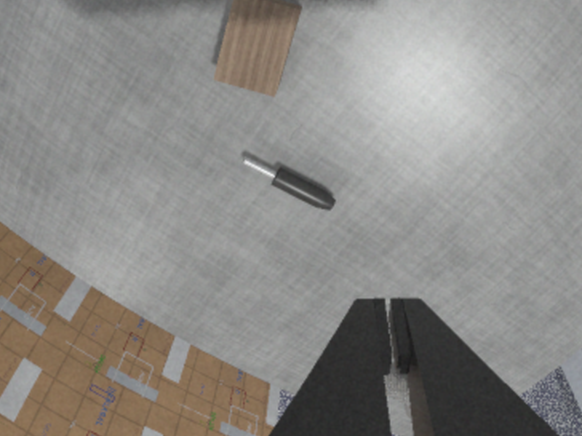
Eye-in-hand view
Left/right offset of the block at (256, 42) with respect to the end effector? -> 0.042 metres left
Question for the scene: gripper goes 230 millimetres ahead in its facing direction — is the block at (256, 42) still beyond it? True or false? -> False
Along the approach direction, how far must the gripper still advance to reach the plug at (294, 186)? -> 0.136 metres
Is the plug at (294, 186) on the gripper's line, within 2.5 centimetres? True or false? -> False
